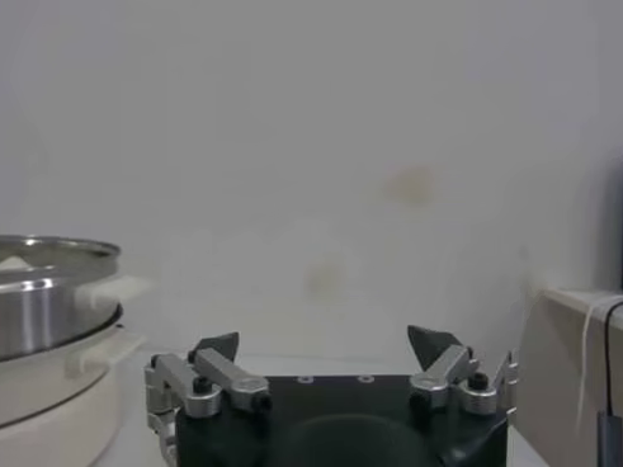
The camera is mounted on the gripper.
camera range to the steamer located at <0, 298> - 33.0 cm
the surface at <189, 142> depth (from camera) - 74.0 cm
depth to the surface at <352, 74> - 72.3 cm
